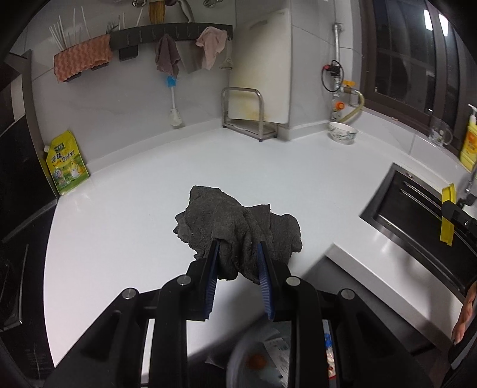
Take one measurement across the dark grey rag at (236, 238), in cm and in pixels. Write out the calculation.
Actual size ~ 5.8 cm
Endpoints: (224, 279), (247, 206)
Size in pixels = sqrt((247 - 224)**2 + (279 - 206)**2) = 77 px
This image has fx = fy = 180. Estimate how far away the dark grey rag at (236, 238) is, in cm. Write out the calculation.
Distance = focal length * actual size / size in pixels = 180 * 5.8 / 77 = 13.6 cm
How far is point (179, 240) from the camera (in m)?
0.263
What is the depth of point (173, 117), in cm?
54.9
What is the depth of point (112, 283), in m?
0.195
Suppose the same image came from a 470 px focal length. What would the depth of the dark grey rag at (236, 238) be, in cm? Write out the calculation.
Distance = focal length * actual size / size in pixels = 470 * 5.8 / 77 = 35.4 cm
